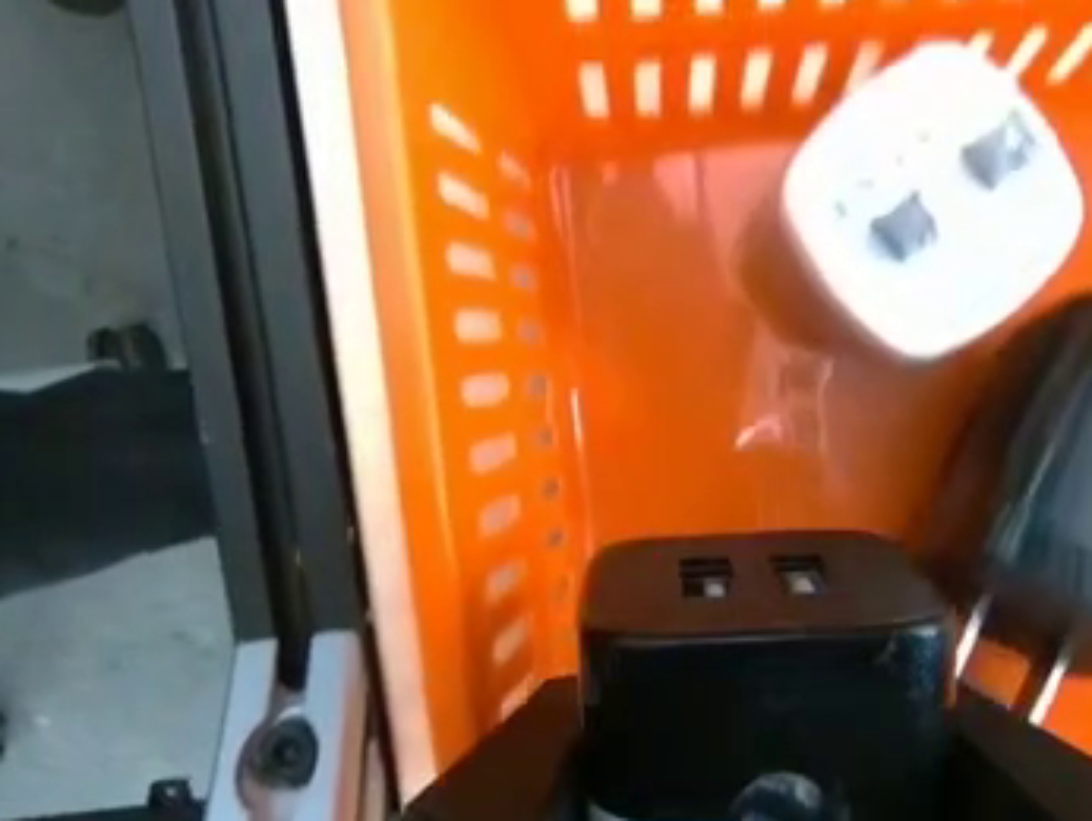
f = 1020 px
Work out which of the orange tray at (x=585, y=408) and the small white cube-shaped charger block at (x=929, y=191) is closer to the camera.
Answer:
small white cube-shaped charger block
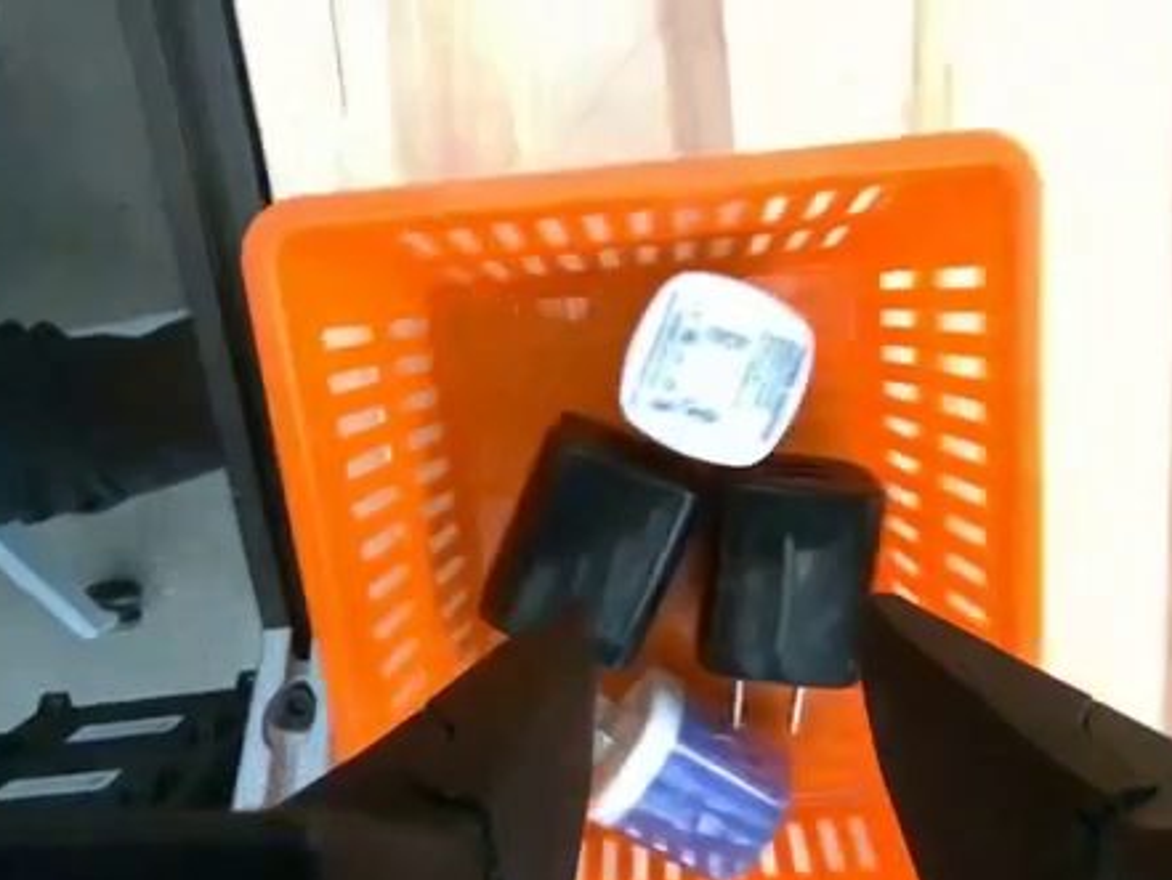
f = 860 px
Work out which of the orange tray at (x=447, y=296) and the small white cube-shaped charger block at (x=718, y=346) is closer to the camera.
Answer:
small white cube-shaped charger block
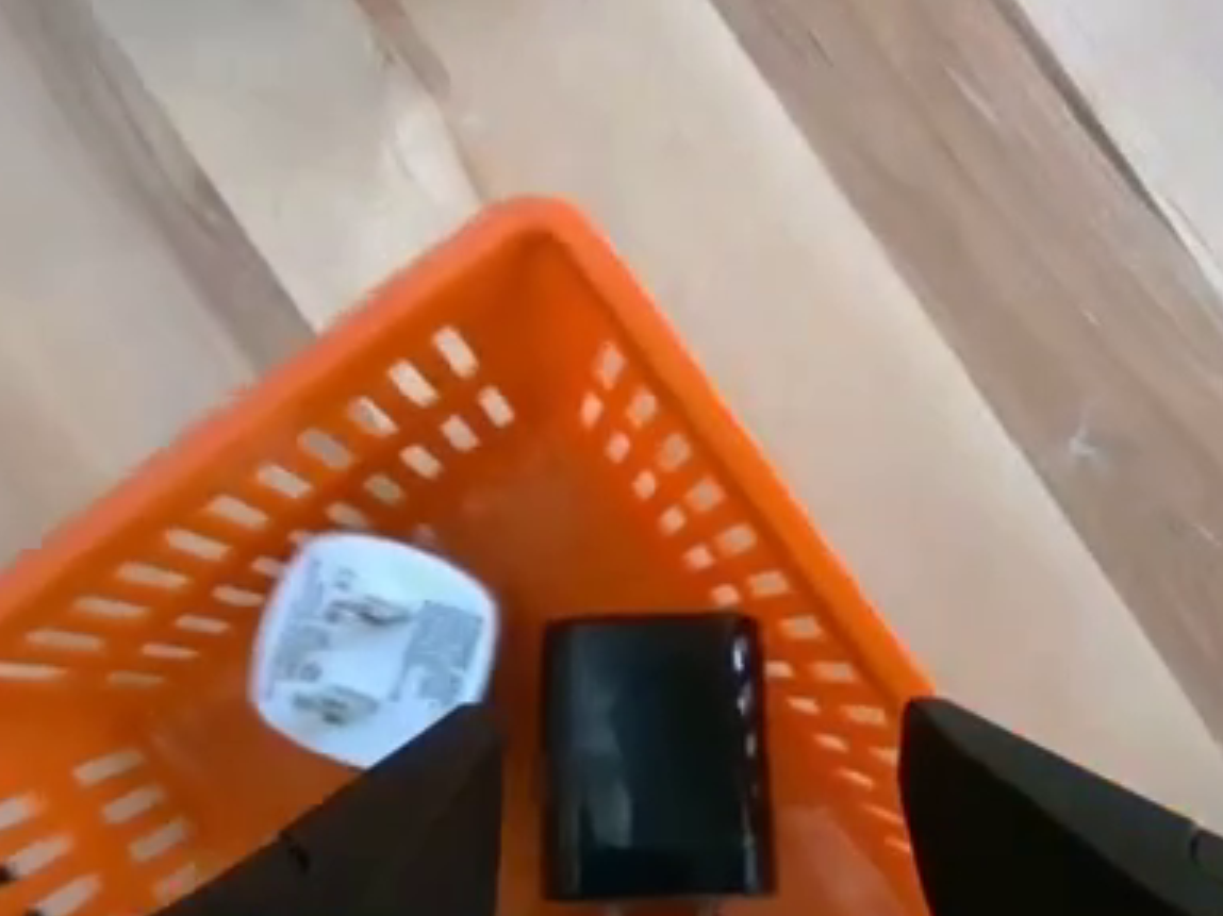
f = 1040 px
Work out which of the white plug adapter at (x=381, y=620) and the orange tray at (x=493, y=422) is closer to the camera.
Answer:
white plug adapter
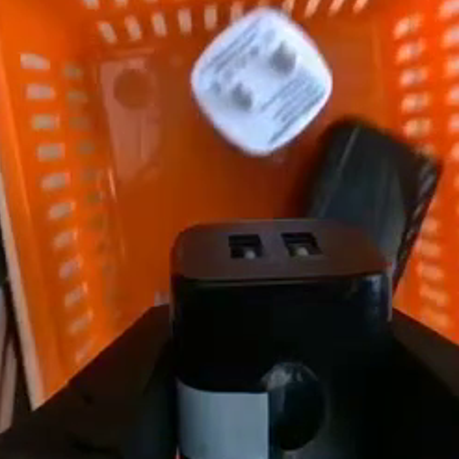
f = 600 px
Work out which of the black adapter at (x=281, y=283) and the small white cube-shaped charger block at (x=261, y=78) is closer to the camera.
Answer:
black adapter
